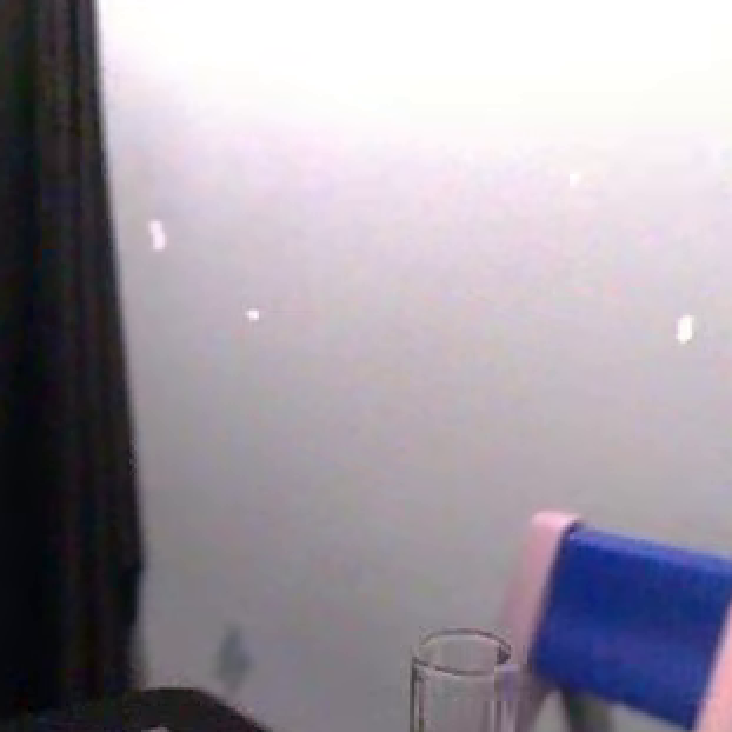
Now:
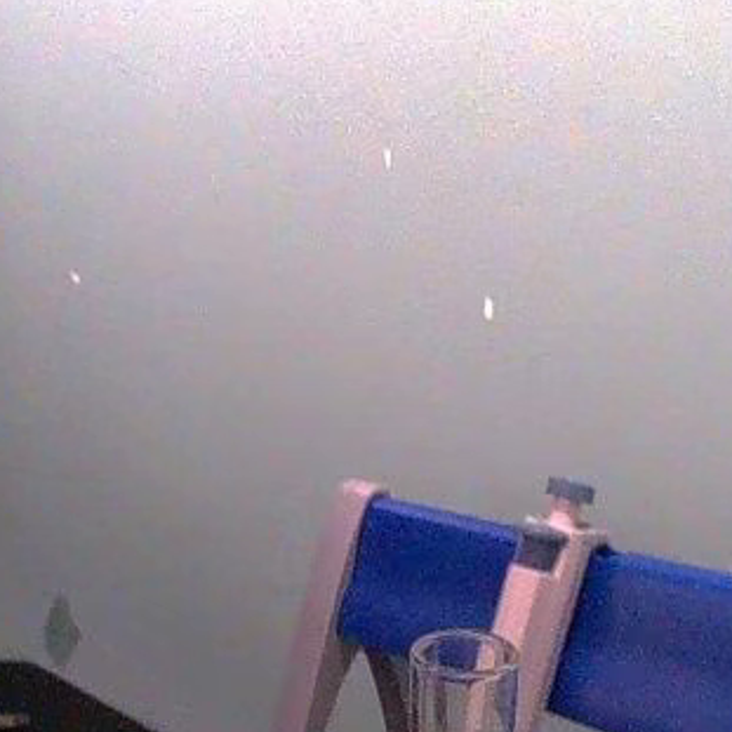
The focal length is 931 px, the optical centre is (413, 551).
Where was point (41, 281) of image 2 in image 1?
[220, 319]
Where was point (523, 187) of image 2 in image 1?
[725, 199]
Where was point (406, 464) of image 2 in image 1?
[592, 494]
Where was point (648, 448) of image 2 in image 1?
out of view
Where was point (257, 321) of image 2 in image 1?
[435, 350]
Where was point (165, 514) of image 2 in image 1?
[339, 544]
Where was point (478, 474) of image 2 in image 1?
[673, 503]
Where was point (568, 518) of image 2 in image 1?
out of view
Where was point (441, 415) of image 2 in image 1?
[632, 442]
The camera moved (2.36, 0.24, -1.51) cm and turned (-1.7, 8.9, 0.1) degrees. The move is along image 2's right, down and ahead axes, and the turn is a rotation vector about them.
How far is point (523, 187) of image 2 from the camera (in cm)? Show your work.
Same point in image 1: (725, 199)
Lens distortion: small
Corrected for the turn = (725, 199) rotated by (1.7, -8.9, -0.1) degrees = (573, 181)
Parallax in x = 573 - 523 = 50 px
Pixels from centre = 573 - 413 = 160 px
Depth = (focal length * move right - pixels from centre * move ahead) / parallax = (931 * 2.36 - 160 * (-1.51)) / 50 = (2197.16 - (-241.6)) / 50 = 2438.76 / 50 = 48.8 cm
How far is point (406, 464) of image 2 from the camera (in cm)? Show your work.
Same point in image 1: (592, 494)
Lens distortion: small
Corrected for the turn = (592, 494) rotated by (1.7, -8.9, -0.1) degrees = (445, 467)
Parallax in x = 445 - 406 = 39 px
Pixels from centre = 445 - 413 = 32 px
Depth = (focal length * move right - pixels from centre * move ahead) / parallax = (931 * 2.36 - 32 * (-1.51)) / 39 = (2197.16 - (-48.32)) / 39 = 2245.48 / 39 = 57.6 cm
